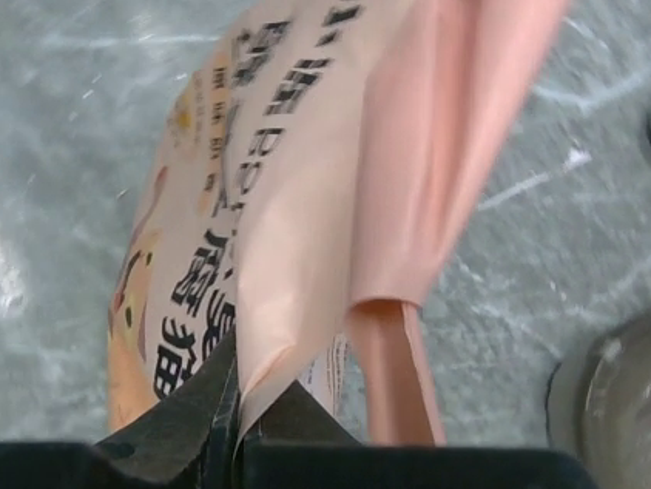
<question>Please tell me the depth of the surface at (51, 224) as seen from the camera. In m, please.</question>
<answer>Approximately 0.339 meters.</answer>
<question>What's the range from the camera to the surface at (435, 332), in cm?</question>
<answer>Approximately 39.5 centimeters.</answer>
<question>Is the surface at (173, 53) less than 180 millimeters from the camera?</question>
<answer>No.</answer>
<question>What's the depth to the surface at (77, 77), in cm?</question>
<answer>Approximately 35.0 centimeters.</answer>
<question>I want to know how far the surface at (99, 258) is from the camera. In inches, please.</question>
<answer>Approximately 13.6 inches.</answer>
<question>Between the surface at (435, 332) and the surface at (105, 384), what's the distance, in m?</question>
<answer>Approximately 0.207 meters.</answer>
